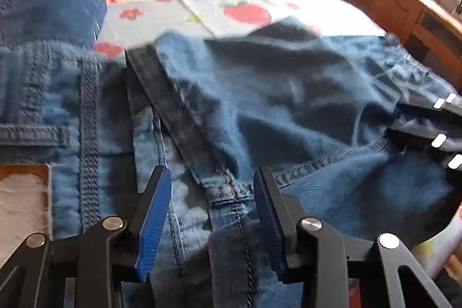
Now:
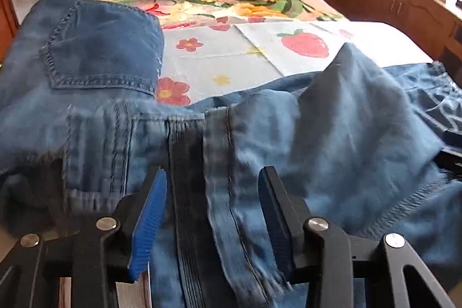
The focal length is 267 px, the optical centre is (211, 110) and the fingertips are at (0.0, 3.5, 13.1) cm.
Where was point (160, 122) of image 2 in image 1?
[74, 62]
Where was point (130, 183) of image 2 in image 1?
[43, 116]
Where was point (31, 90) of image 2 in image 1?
out of view
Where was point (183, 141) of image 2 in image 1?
[95, 81]
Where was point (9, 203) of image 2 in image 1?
out of view
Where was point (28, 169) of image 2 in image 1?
out of view
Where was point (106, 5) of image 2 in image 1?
out of view
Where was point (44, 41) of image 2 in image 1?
out of view
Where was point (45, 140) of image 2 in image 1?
out of view
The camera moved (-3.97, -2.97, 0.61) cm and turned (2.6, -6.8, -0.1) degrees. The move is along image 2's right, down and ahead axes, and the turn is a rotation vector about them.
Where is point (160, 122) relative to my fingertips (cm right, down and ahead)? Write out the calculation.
Same point in image 1: (74, 62)
Lens distortion: too large to triangulate
Estimated depth ≈ 16.1 cm
Right of the camera = (x − centre x) × depth ÷ focal length = (160 − 211) × 16.1 ÷ 267 = -3.1 cm
Down from the camera = (y − centre y) × depth ÷ focal length = (122 − 110) × 16.1 ÷ 267 = 0.7 cm
Offset = (right, down, depth) − fingertips = (-3.1, 0.7, 16.1) − (0.0, 3.5, 13.1) = (-3.1, -2.8, 3.0) cm
Would the fingertips close on that exact spot? no
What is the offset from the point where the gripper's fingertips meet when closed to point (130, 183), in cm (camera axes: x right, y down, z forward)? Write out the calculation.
Same point in image 1: (43, 116)
Lens distortion: large, but it has little effect on this depth
Corrected for the turn = (43, 116) rotated by (-2.6, 6.8, 0.1) degrees = (84, 127)
Parallax in y = 127 − 183 = -56 px
Pixels from centre = 127 − 110 = 17 px
Depth = (focal length × move down − pixels from centre × move ahead) ÷ parallax = (267 × (-2.97) − 17 × 0.61) ÷ (-56) = (-792.99 − 10.37) ÷ (-56) = -803.36 ÷ (-56) = 14.3 cm
Right of the camera ≈ -4.6 cm
Down from the camera ≈ 4.2 cm
Offset = (right, down, depth) − fingertips = (-4.6, 4.2, 14.3) − (0.0, 3.5, 13.1) = (-4.6, 0.7, 1.2) cm
Would the fingertips close on that exact spot? maybe
